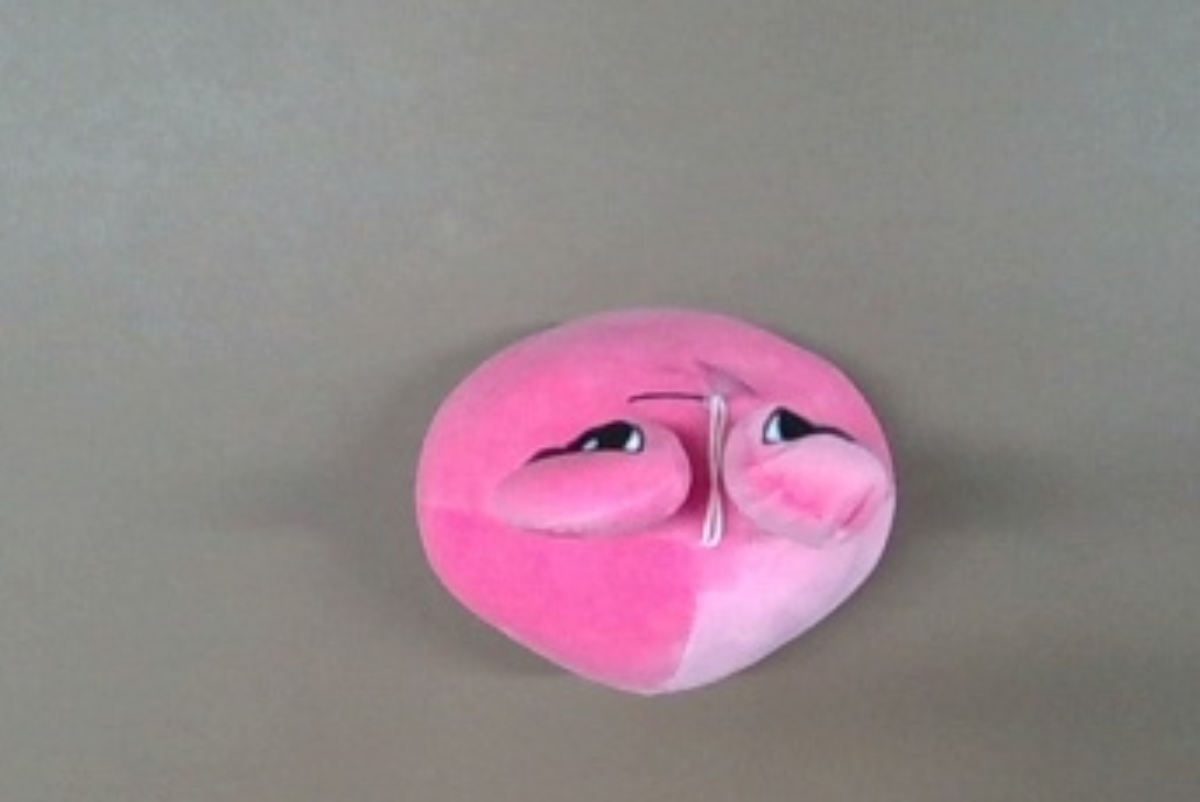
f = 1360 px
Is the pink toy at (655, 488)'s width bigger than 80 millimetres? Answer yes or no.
Yes.

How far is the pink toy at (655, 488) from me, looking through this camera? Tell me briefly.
The camera sees the pink toy at (655, 488) at a depth of 41.2 centimetres.

